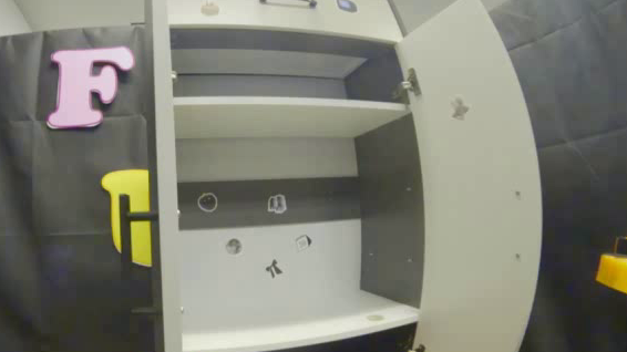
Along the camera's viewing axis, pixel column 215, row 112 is 0.632 meters out.
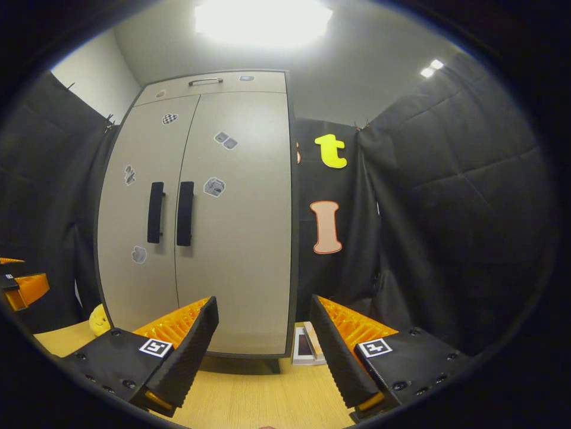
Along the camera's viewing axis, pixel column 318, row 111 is 1.217 meters out.
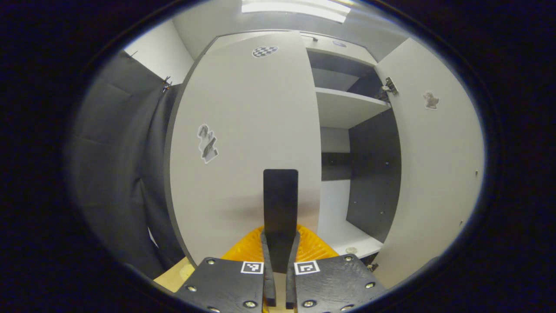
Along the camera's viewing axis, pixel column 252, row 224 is 0.208 meters out.
